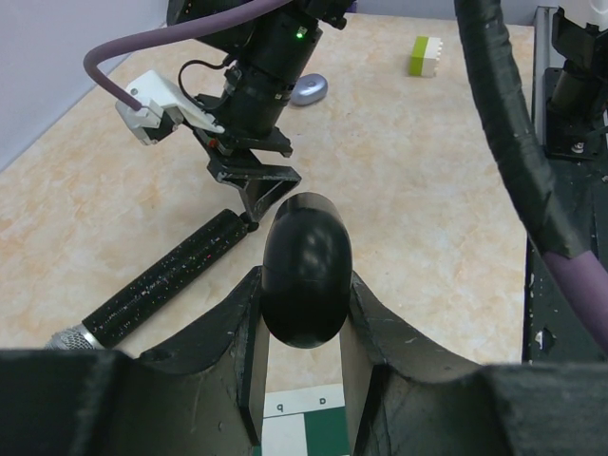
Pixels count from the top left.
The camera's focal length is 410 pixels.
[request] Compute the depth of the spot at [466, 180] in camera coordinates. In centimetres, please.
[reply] 50.2 cm
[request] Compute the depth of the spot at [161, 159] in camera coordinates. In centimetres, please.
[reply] 57.9 cm
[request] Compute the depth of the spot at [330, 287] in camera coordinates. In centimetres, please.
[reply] 10.2 cm
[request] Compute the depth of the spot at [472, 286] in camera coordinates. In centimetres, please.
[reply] 41.4 cm
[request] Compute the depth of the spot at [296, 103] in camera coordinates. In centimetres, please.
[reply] 62.3 cm
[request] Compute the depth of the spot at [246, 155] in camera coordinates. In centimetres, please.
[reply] 38.2 cm
